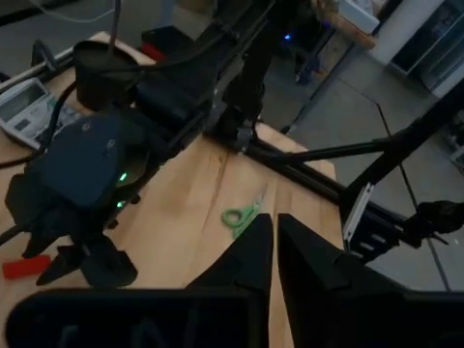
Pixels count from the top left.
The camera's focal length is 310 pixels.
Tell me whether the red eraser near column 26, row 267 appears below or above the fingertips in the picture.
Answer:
below
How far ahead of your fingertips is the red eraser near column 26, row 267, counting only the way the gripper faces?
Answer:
22.5 centimeters
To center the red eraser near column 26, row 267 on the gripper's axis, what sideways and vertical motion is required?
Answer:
28.8 centimeters left, then 18.0 centimeters down
